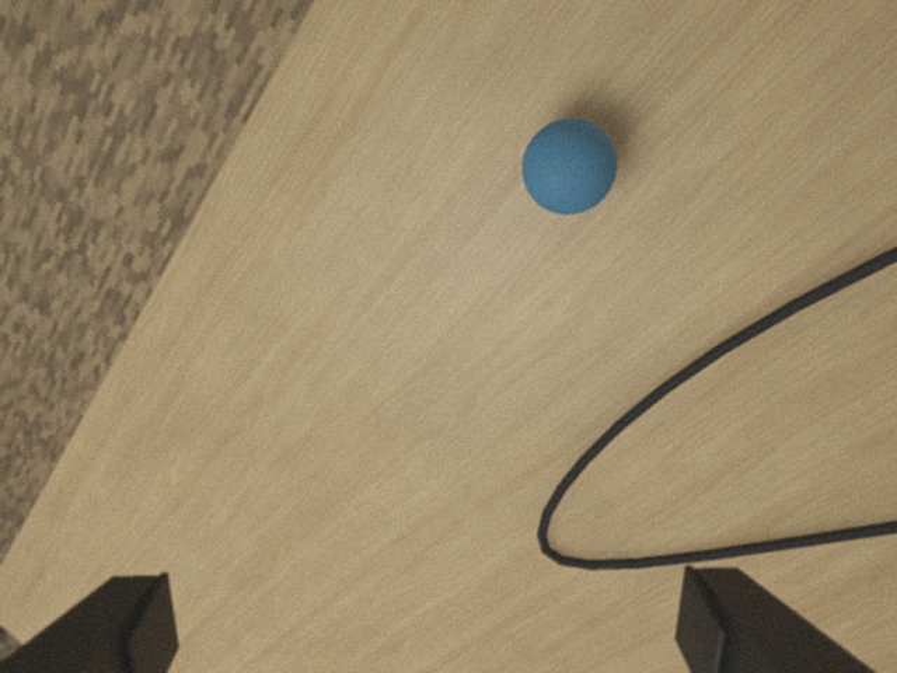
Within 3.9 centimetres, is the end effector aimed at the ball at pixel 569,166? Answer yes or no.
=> No.
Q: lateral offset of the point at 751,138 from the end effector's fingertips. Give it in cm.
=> Roughly 14.3 centimetres to the right for the point at 751,138.
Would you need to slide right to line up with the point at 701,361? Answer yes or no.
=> Yes.
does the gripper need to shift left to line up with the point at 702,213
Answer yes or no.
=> No.
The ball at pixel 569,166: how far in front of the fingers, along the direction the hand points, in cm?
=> 20.1 centimetres in the pointing direction.
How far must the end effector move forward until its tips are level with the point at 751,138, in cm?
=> About 21.4 centimetres.
